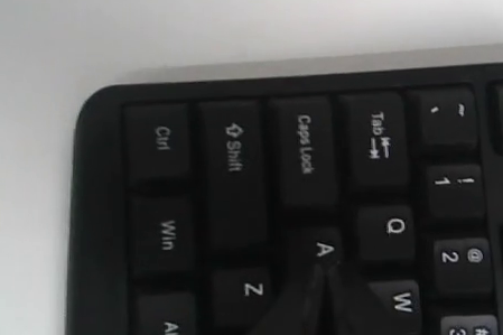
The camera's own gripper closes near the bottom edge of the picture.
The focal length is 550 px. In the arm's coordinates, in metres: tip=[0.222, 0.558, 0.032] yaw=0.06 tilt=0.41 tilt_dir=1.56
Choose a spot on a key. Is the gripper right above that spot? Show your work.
Key: at (322, 249)
Spot straight below the gripper: (317, 301)
Offset right in the picture ≈ 0.000 m
Offset up in the picture ≈ 0.016 m
Picture right, in the arm's axes = (cos(yaw), sin(yaw)) = (cos(0.06), sin(0.06)) = (0.998, 0.060)
Picture up, in the arm's axes = (-sin(yaw), cos(yaw)) = (-0.060, 0.998)
Move = offset right × picture right + offset up × picture up = 0.000 × (0.998, 0.060) + 0.016 × (-0.060, 0.998) = (-0.001, 0.016) m
Goal = tip + move = (0.222, 0.558) + (-0.001, 0.016) = (0.221, 0.574) m
Distance to move = √((-0.001)² + 0.016²) = 0.016 m
Lined up (within 0.02 m)? 0.016 < 0.02, so yes
